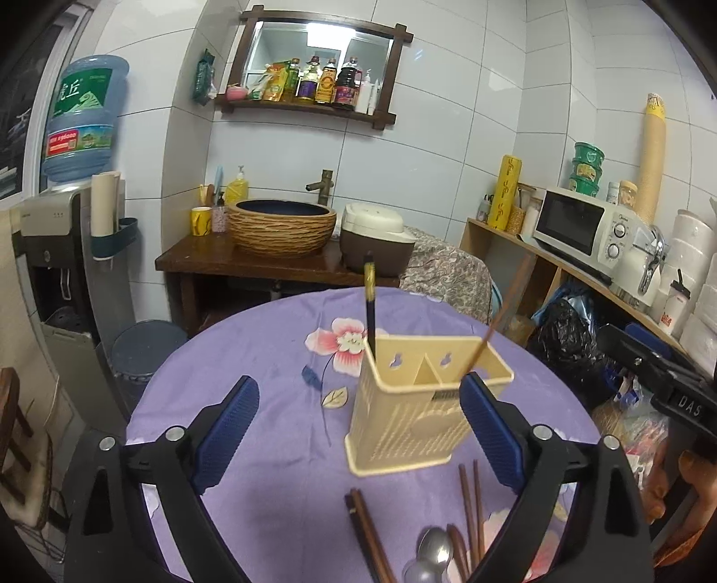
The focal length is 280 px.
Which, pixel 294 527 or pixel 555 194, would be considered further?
pixel 555 194

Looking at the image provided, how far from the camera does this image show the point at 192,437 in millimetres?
66

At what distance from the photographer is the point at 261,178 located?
1.052 m

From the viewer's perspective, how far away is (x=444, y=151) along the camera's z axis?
3.728 ft

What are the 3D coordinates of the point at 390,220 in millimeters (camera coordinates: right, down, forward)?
(88, -231, 766)

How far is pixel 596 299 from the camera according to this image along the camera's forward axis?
0.663m

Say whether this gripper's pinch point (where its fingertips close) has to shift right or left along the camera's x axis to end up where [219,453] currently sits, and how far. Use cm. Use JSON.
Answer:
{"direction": "left", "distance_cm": 4.6}

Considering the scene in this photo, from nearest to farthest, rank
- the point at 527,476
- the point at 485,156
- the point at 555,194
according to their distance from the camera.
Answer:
the point at 527,476, the point at 555,194, the point at 485,156

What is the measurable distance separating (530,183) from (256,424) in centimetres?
143.7

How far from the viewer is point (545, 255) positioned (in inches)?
32.60

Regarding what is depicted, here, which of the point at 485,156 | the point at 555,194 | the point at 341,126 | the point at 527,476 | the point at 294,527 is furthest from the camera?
the point at 485,156

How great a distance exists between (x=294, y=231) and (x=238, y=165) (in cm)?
55.2

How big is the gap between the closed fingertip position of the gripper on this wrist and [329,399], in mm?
263

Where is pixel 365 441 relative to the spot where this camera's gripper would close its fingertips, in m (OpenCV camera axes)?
(0.006, 0.100, 0.112)

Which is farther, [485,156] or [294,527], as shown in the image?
[485,156]

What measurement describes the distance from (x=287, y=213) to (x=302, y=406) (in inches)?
34.40

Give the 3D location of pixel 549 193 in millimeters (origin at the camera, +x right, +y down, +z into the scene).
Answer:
(787, -445, 880)

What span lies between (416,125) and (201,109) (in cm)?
92.9

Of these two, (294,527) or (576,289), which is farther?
(576,289)

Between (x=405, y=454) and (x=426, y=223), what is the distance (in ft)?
3.952

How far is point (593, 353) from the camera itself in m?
0.596

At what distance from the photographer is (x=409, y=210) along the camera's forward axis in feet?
4.104

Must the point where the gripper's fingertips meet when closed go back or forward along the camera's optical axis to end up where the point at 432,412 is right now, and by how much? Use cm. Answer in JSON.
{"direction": "forward", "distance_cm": 9.5}

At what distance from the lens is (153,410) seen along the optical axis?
0.265 m

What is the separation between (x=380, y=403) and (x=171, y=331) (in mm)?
878

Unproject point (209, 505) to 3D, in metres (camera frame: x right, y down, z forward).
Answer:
(-0.153, 0.207, 0.189)

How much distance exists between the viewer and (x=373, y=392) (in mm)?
220
